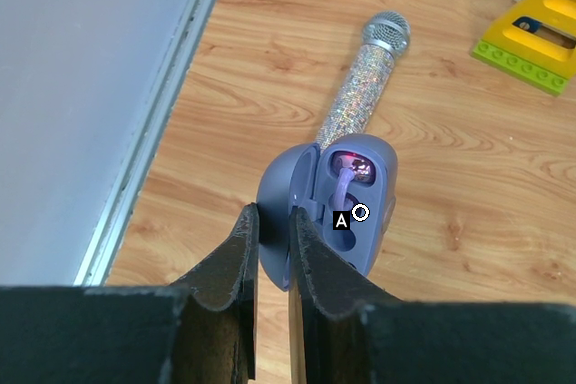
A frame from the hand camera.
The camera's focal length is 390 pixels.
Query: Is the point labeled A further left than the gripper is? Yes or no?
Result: No.
